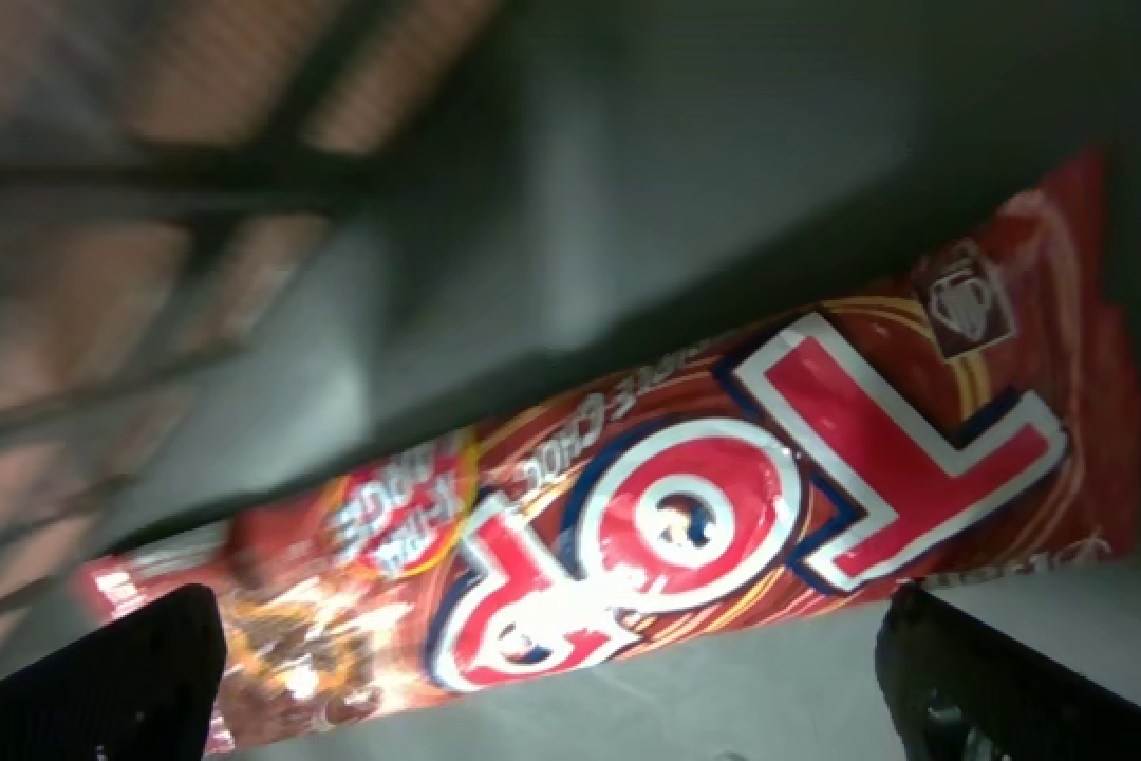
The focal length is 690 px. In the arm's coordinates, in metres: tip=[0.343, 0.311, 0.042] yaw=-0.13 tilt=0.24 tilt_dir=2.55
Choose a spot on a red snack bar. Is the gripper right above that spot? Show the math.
Red snack bar: pixel (884, 440)
Going straight down, the gripper lands at: (545, 597)
Offset right in the image ≈ 0.044 m
Offset up in the image ≈ 0.026 m
Image right, in the arm's axes = (cos(yaw), sin(yaw)) = (cos(-0.13), sin(-0.13)) = (0.992, -0.130)
Image up, in the arm's axes = (-sin(yaw), cos(yaw)) = (0.130, 0.992)
Move = offset right × image right + offset up × image up = 0.044 × (0.992, -0.130) + 0.026 × (0.130, 0.992) = (0.047, 0.020) m
Goal = tip + move = (0.343, 0.311) + (0.047, 0.020) = (0.390, 0.331) m
Distance to move = √(0.047² + 0.020²) = 0.051 m
Lined up (within 0.02 m)? 0.051 ≥ 0.02, so no
